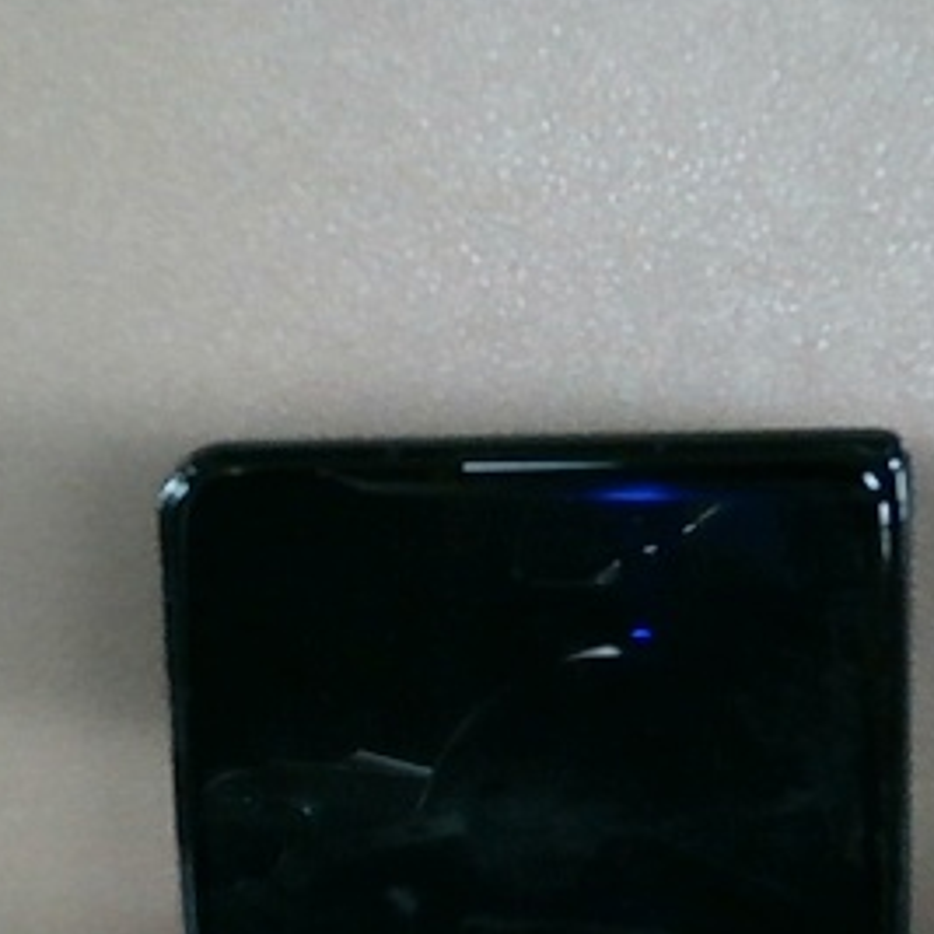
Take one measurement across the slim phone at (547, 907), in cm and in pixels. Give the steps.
True span ≈ 6.8 cm
Edge pixels: (187, 907), (904, 907)
Span in the image = 904 - 187 = 717 px
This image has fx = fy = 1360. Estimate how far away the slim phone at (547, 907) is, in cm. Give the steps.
Distance from the camera = focal length · true span / span in the image = 1360 · 6.8 / 717 = 12.9 cm
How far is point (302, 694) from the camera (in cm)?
12.6
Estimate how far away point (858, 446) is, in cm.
12.0
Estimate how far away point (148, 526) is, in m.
0.14
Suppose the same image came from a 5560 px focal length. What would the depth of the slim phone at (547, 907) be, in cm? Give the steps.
Distance from the camera = focal length · true span / span in the image = 5560 · 6.8 / 717 = 52.7 cm
